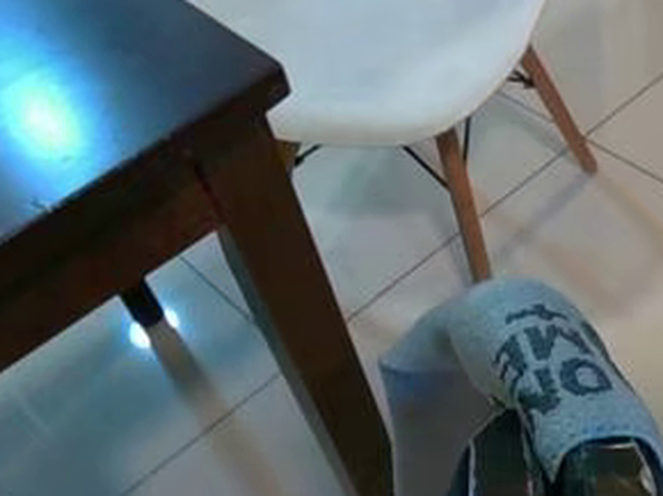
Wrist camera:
* **true distance the spot at pixel (435, 113) to the spot at pixel (483, 94):** 0.049 meters
* **depth of the spot at pixel (44, 225):** 0.420 meters
* **real distance the spot at pixel (227, 136) to the spot at pixel (474, 376):** 0.359 meters
* **viewer distance to the spot at pixel (483, 94):** 0.888 meters
* **true distance the spot at pixel (186, 28) to the spot at pixel (412, 90):** 0.450 meters
* **the spot at pixel (435, 113) range from camera:** 0.894 meters
